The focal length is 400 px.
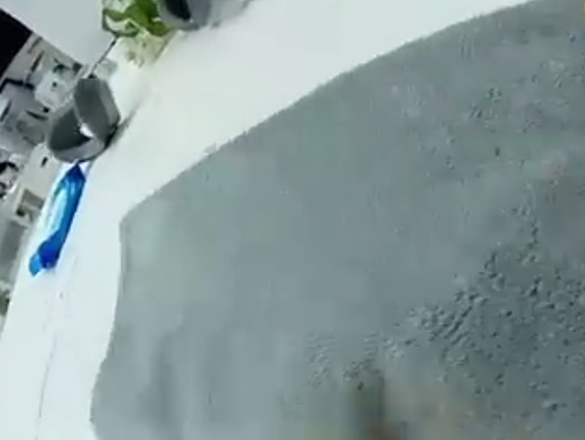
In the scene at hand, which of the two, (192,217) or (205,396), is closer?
(205,396)

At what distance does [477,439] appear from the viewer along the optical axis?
0.096 meters

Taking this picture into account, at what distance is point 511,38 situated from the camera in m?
0.161

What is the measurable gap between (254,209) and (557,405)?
0.175 meters

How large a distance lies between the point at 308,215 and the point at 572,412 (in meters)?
0.140

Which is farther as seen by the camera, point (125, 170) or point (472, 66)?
point (125, 170)

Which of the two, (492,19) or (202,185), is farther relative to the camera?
(202,185)

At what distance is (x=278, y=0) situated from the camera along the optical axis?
38.5cm

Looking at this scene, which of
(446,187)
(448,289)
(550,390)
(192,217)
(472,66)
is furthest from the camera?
(192,217)

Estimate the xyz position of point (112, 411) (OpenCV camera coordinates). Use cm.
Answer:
(-14.1, 13.1, 24.6)

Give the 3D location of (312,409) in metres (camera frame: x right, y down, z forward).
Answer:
(0.005, 0.071, 0.137)

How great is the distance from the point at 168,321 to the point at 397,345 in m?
0.152

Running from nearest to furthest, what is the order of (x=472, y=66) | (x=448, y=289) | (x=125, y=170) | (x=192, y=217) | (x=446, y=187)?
(x=448, y=289)
(x=446, y=187)
(x=472, y=66)
(x=192, y=217)
(x=125, y=170)

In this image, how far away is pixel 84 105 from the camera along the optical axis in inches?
20.05

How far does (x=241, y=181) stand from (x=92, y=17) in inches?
131.95

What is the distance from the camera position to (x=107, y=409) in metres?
0.254

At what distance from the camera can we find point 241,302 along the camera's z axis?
0.622ft

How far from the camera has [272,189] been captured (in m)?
0.217

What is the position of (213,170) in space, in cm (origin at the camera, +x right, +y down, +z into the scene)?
(-5.7, -3.5, 27.6)

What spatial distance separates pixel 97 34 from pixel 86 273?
10.711 ft

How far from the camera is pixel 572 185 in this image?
0.109 meters

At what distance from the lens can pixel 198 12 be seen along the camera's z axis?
0.470 metres

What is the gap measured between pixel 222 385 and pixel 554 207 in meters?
0.161
